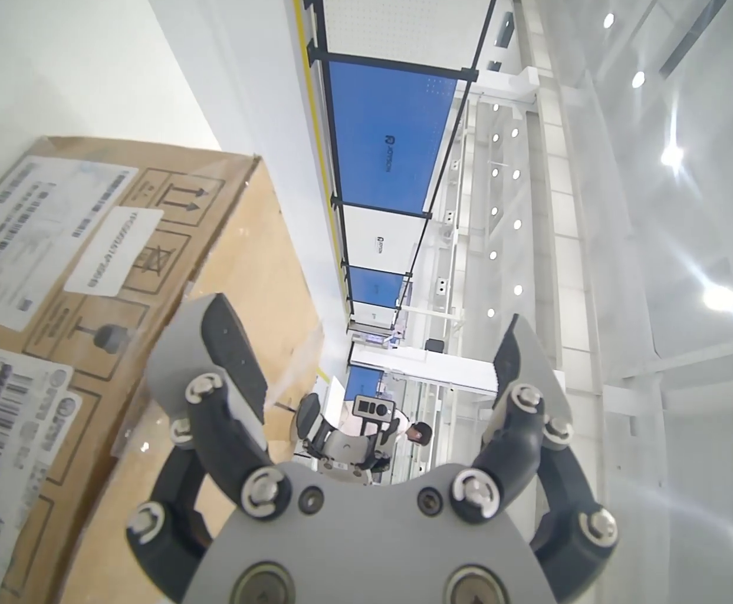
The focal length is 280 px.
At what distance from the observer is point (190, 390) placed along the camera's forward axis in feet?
0.246

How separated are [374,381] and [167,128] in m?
6.984

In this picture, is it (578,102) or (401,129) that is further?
(578,102)

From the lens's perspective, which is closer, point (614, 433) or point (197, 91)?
point (197, 91)

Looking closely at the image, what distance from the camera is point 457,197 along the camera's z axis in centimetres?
676.0

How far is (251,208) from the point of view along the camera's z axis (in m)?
0.156

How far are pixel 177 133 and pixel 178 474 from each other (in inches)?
13.33

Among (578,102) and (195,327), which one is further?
(578,102)

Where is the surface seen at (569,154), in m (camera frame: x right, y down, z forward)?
(4.021, -2.939, 5.307)

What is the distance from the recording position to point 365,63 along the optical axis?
1.879m

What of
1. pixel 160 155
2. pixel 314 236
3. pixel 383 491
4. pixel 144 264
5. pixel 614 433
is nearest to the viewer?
pixel 383 491

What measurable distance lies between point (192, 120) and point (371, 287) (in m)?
4.520

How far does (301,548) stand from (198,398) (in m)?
0.044

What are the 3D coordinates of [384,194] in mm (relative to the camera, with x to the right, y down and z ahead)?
(193, -1120, 2910)

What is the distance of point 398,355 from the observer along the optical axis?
6.471 m

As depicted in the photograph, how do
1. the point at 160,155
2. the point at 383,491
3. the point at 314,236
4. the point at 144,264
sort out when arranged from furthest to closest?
the point at 314,236, the point at 160,155, the point at 144,264, the point at 383,491

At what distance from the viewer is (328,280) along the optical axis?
3.835 metres

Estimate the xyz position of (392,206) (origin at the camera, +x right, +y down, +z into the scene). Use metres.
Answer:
(0.286, -1.040, 3.053)

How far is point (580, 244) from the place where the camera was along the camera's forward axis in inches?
197.12

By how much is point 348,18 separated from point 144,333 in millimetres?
2365

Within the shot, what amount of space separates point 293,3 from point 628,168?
17.982 feet

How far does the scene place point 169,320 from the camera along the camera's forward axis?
11.6 centimetres

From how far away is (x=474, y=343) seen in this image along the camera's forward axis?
6.621 meters
